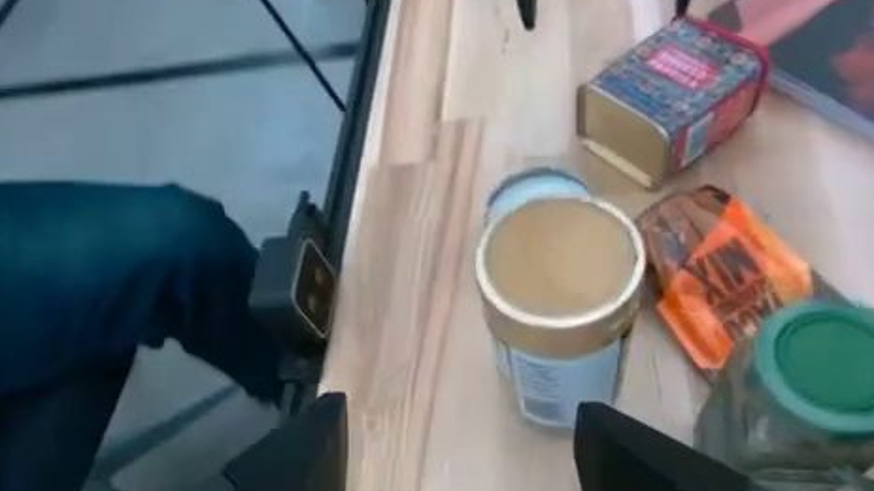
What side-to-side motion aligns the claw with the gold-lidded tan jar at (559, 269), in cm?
4.2 cm to the right
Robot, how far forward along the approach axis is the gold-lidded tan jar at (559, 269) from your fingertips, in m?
about 0.111 m
